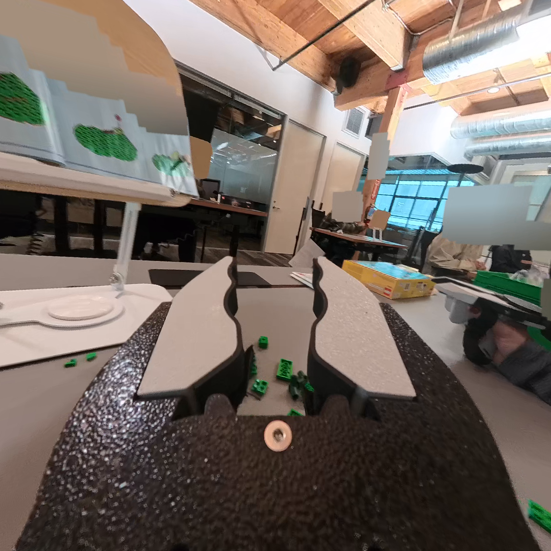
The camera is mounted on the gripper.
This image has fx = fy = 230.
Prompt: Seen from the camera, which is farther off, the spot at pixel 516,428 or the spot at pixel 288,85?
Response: spot at pixel 288,85

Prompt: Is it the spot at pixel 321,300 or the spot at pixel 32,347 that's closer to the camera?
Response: spot at pixel 321,300

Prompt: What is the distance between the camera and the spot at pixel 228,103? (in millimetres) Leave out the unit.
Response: 3517

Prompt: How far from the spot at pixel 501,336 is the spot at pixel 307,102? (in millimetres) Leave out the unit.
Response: 4824

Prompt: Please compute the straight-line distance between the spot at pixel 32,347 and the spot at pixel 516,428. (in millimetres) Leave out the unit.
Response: 507

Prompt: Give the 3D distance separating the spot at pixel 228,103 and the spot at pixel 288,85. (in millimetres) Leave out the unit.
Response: 1077

